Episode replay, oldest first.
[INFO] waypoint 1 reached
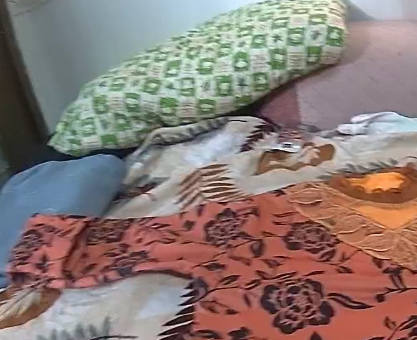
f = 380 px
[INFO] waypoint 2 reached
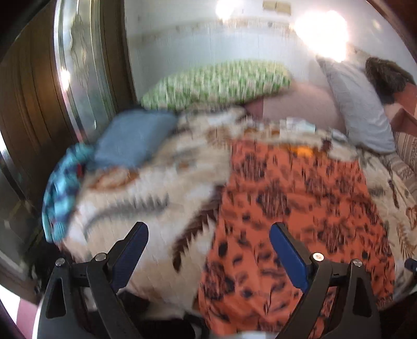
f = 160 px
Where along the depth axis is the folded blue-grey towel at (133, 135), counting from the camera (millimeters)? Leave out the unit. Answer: 457
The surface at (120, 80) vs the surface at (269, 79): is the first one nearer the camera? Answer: Nope
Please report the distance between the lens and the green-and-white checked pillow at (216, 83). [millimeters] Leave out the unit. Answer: 576
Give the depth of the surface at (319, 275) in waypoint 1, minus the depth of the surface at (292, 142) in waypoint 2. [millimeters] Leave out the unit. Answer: -100
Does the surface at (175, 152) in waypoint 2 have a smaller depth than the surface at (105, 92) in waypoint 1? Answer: Yep
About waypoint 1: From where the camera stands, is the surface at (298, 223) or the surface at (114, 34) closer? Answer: surface at (298, 223)
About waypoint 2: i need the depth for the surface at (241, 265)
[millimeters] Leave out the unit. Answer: 227
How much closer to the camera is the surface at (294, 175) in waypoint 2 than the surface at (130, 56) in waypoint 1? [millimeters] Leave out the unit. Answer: 872
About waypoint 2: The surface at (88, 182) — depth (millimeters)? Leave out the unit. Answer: 372
